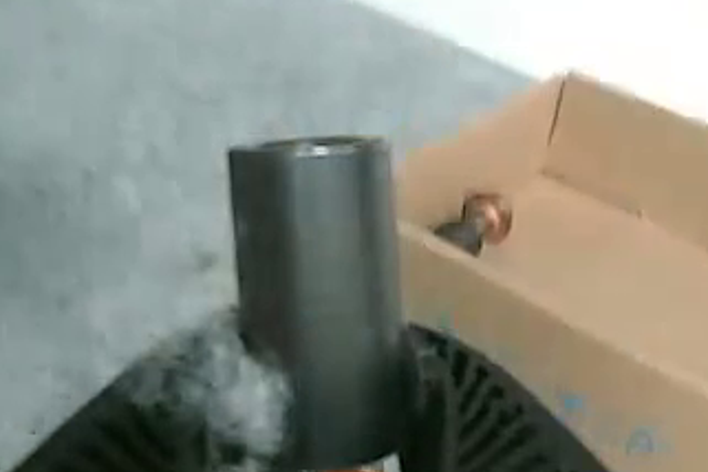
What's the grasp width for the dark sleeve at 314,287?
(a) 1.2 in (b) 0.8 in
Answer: (b) 0.8 in
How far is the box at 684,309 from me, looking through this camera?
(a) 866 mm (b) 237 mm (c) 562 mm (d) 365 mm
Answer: (d) 365 mm
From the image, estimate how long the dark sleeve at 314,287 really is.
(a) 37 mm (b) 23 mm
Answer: (a) 37 mm
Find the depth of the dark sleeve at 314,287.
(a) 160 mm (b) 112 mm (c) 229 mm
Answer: (b) 112 mm
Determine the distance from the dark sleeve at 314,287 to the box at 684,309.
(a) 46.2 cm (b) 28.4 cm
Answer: (b) 28.4 cm
